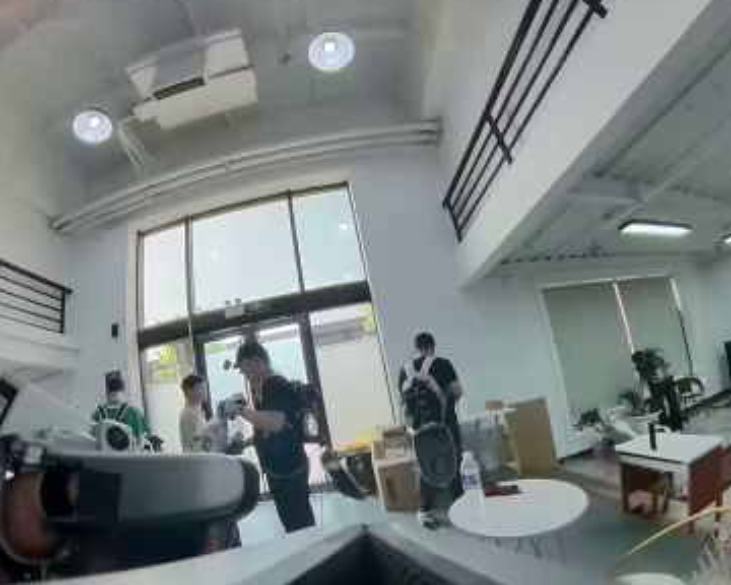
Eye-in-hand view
Q: At what distance from the camera does the point at <177, 362> appear? Roughly is fine. Use a full sentence.
A: Along the camera's viewing axis, the point at <177, 362> is 12 feet out.
Q: Report the depth value at the point at <179, 287>. Roughly is fine. Use a full sentence.
A: The picture puts the point at <179, 287> at a depth of 14 feet.
Q: The point at <597, 133> or the point at <541, 462>: which one is farther away from the camera? Use a full sentence.
A: Out of the point at <597, 133> and the point at <541, 462>, the one further from the camera is the point at <541, 462>.
